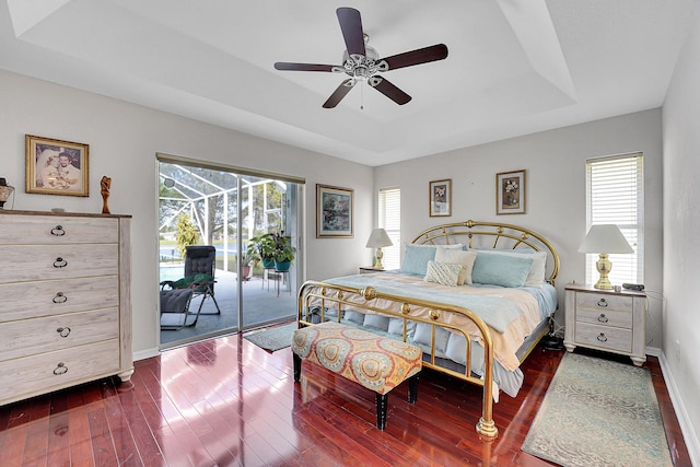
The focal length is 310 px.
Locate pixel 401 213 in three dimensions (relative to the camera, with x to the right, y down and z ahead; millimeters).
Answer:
(898, -340, 5430)

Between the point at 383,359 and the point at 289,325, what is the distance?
2.50 m

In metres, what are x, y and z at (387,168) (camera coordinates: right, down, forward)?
(0.68, -1.17, 5.67)

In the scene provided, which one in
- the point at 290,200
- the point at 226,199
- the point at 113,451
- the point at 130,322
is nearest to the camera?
the point at 113,451

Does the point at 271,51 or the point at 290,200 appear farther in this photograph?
the point at 290,200

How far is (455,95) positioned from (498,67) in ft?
2.21

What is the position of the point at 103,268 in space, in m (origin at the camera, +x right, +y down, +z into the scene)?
(-2.03, 0.29, 2.59)

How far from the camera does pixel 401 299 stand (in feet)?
8.13

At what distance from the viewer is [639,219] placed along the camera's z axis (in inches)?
131

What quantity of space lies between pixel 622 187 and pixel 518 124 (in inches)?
51.2

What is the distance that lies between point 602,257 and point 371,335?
269 cm

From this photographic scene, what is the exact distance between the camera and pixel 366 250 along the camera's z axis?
579 centimetres

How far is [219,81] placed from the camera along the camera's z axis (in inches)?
117

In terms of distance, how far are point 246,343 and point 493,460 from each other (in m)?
2.72

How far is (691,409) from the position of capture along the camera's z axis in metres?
1.89

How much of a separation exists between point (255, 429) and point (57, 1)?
10.4 feet

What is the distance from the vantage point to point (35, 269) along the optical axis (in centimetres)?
230

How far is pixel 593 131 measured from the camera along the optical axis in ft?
11.7

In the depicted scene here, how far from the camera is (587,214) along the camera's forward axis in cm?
362

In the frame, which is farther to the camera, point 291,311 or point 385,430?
point 291,311

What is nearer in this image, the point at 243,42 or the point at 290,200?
the point at 243,42

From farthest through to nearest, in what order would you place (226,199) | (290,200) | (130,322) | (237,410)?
1. (290,200)
2. (226,199)
3. (130,322)
4. (237,410)

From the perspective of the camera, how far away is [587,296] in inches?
126
